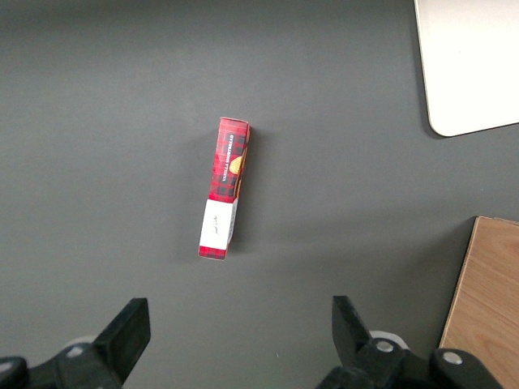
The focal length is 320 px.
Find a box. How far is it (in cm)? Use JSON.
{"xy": [225, 187], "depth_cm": 46.4}
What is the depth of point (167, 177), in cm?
56.5
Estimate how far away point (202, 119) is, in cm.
54.8
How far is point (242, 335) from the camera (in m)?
0.612
